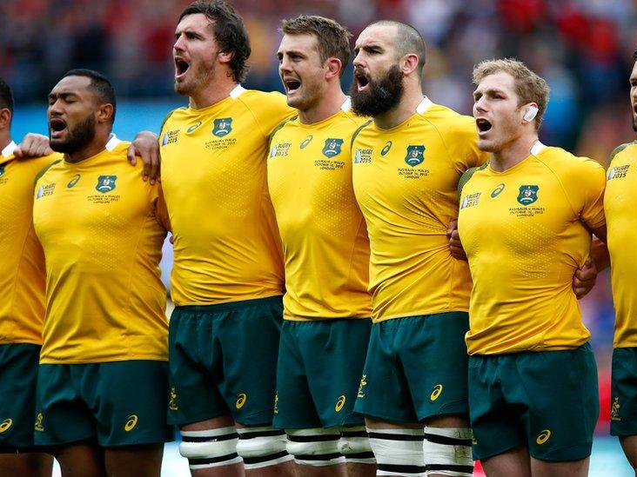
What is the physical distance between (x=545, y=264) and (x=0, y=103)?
544 centimetres

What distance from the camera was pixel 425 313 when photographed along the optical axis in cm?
1567

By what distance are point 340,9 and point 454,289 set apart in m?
20.9

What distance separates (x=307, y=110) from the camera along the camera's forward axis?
16893mm

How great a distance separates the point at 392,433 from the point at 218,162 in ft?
7.02

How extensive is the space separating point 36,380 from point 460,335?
11.9ft

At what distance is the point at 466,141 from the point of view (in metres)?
16.0

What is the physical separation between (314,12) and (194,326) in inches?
778

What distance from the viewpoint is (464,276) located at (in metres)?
15.9

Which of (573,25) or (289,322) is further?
(573,25)

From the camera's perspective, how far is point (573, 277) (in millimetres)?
15350

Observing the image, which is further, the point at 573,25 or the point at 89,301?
the point at 573,25

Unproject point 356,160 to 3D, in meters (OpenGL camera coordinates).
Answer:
(0.22, 0.46, -16.22)

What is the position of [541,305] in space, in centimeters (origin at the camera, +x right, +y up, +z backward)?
(122, -37, -1509)

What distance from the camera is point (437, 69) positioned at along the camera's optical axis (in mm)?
34702

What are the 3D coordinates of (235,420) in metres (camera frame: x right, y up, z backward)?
(-0.50, -1.10, -16.66)

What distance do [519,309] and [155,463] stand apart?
3.10 meters

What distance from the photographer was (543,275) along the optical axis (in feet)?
49.6

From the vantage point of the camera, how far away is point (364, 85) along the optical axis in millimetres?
16310

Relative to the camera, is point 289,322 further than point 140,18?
No

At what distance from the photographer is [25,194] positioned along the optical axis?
1836 cm
